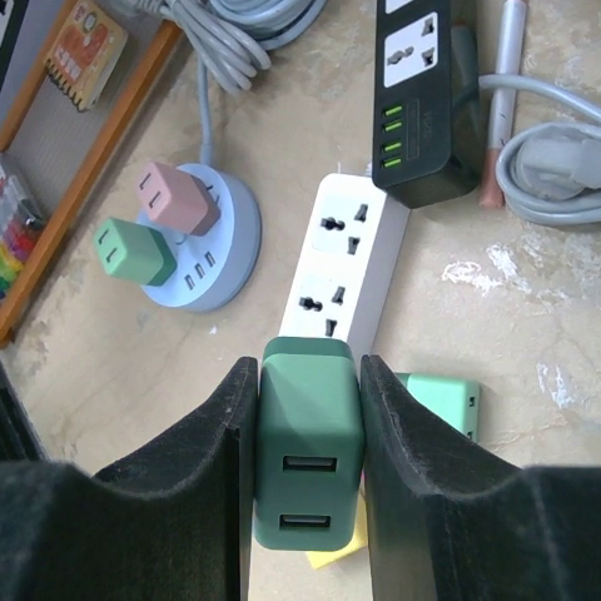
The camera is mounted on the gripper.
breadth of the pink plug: 2.2 in.
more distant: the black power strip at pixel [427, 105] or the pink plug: The pink plug.
